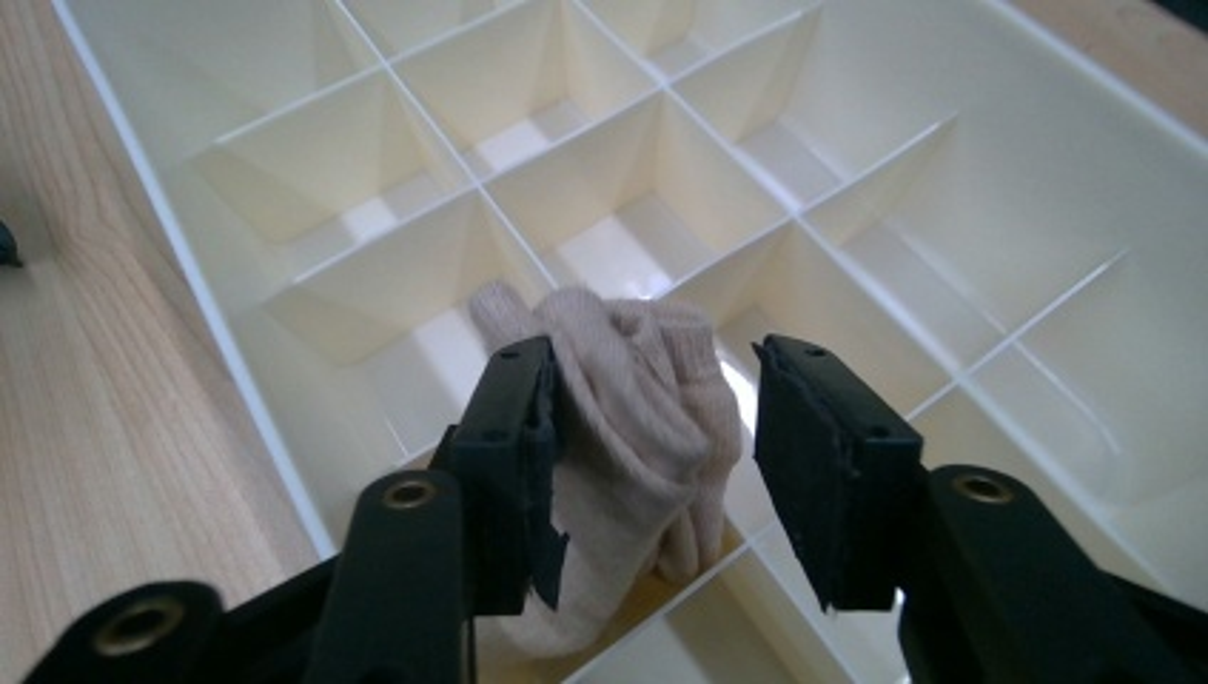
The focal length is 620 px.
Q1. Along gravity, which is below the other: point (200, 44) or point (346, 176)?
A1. point (346, 176)

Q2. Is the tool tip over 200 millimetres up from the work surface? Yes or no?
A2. no

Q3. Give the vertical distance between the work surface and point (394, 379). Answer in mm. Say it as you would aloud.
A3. zero millimetres

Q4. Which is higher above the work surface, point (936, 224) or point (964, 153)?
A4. point (964, 153)

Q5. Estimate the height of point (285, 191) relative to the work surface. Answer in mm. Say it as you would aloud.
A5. twenty-three millimetres

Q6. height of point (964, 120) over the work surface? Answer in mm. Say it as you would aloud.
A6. forty-nine millimetres

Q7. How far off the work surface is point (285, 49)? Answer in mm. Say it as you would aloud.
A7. twenty-nine millimetres

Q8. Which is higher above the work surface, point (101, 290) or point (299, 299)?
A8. point (299, 299)

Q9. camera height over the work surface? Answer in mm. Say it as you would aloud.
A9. one hundred eighty-five millimetres

